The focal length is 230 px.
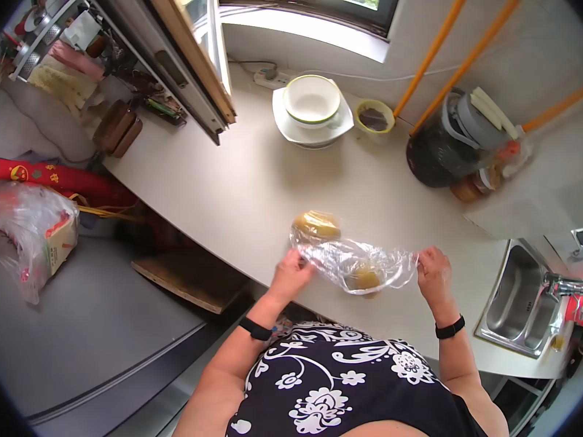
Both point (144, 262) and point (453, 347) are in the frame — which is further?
point (144, 262)

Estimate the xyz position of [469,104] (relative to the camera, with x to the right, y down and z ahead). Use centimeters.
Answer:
(32.7, -20.6, 27.3)

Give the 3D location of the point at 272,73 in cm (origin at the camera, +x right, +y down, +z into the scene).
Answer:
(-5.9, -43.3, 57.3)

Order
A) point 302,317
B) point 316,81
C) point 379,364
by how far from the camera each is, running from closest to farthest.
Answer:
point 379,364
point 316,81
point 302,317

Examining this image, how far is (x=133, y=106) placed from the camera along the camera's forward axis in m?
0.681

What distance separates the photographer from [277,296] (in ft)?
1.313

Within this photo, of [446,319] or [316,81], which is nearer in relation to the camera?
[446,319]

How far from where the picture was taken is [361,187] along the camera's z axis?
1.822 ft

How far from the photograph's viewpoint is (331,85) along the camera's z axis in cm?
47.7

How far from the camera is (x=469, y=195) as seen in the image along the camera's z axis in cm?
46.6

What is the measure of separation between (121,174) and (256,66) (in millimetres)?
614

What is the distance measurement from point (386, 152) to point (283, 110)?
0.295 m

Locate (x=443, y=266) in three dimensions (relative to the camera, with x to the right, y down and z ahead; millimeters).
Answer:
(304, 101, 369)

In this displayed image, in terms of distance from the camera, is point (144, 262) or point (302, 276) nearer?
point (302, 276)

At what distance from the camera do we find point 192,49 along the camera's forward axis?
19.9 cm

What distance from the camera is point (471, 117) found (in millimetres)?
276

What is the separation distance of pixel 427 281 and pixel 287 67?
0.700 metres

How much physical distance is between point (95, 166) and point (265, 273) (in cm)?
101.0

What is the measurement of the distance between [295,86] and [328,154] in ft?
0.648

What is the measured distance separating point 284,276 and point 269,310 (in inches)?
2.75

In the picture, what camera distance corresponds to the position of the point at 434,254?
39.7cm

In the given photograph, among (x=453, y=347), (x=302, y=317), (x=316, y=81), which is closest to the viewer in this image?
(x=453, y=347)

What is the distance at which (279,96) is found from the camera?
0.496m
